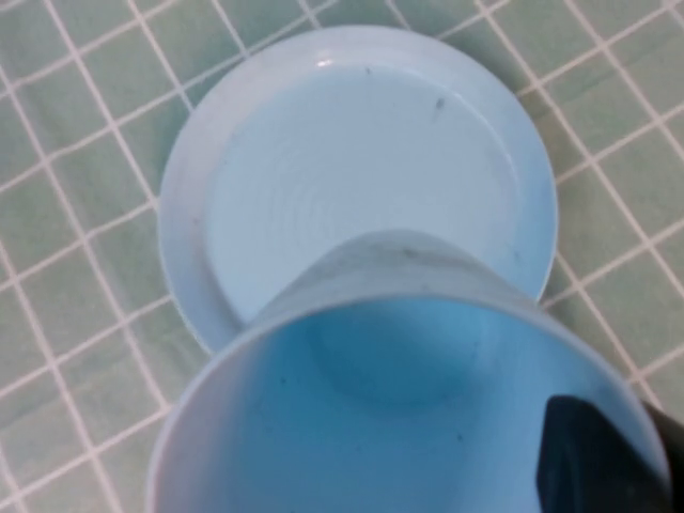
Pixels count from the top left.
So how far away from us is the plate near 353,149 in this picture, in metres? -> Roughly 0.337 meters.
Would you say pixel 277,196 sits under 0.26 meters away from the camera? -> No.
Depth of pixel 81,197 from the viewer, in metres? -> Roughly 0.347 meters.
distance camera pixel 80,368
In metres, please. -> Roughly 0.332 meters.
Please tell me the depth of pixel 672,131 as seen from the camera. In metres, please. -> Roughly 0.337 meters.
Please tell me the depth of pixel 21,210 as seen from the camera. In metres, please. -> Roughly 0.350 meters.
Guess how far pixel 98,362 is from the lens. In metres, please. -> Roughly 0.332 meters.
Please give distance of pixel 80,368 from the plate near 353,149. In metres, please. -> Roughly 0.180 meters.
